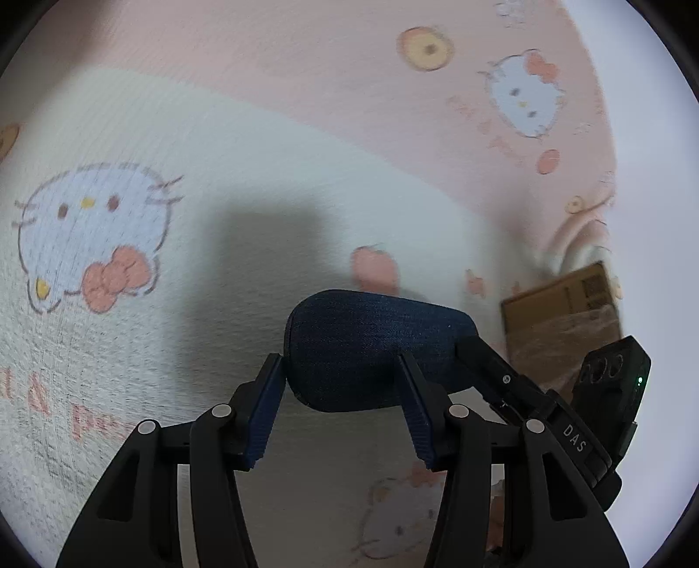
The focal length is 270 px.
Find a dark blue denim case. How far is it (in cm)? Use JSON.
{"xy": [371, 350], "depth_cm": 13.2}
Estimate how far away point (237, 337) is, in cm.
15.9
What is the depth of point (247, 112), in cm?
20.6
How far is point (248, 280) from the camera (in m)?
0.174
